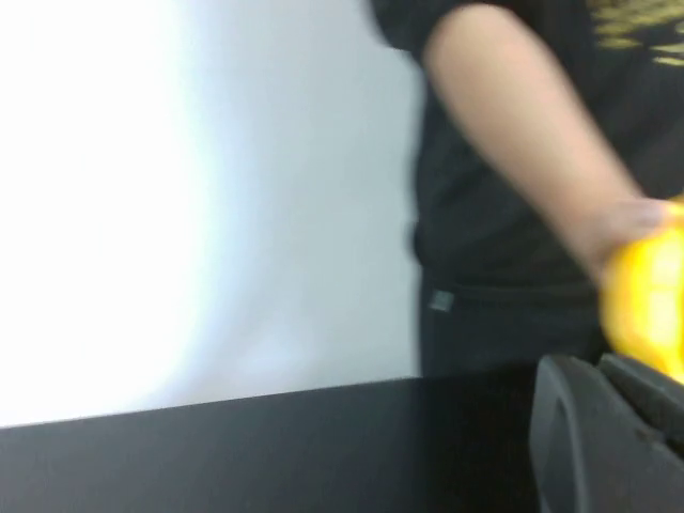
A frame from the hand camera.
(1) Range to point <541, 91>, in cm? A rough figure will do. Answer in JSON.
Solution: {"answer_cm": 46}
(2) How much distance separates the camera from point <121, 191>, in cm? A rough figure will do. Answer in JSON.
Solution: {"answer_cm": 77}
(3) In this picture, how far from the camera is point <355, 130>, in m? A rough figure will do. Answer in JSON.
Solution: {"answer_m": 0.84}
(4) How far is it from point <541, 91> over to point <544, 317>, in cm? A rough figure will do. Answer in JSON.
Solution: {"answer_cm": 27}
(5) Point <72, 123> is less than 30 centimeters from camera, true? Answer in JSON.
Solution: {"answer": false}
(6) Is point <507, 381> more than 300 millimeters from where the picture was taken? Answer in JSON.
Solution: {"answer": true}
